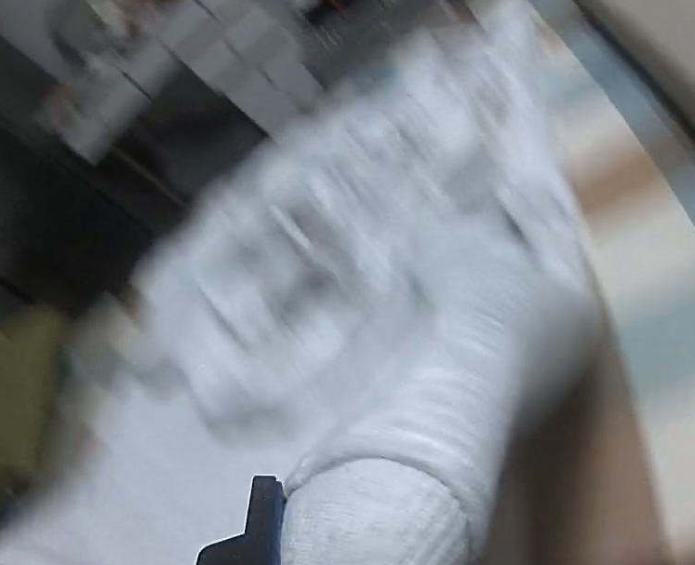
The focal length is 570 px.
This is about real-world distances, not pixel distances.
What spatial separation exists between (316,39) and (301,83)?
0.29 metres

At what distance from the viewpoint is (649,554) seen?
18.7 cm

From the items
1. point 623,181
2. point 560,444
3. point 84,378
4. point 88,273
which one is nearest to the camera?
point 560,444

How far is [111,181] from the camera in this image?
2.22 m

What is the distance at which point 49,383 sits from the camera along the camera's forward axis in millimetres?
653

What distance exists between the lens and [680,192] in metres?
0.29

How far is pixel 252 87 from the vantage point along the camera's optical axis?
6.352 feet

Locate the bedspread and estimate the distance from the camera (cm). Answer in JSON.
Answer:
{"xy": [654, 292], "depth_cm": 26.7}

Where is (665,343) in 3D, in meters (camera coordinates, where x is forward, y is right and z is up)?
(0.246, 0.154, -0.025)

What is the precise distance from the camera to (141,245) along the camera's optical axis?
2401 millimetres

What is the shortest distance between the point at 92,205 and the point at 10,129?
19.16 inches

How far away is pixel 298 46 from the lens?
183.4 cm

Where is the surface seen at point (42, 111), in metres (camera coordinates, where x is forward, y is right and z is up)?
(2.134, -1.279, 0.765)

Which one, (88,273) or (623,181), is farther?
(88,273)

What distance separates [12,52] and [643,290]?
270.9 centimetres

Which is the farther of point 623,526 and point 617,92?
point 617,92

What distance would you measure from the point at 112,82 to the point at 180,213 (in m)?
0.69

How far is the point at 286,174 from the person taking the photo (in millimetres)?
429
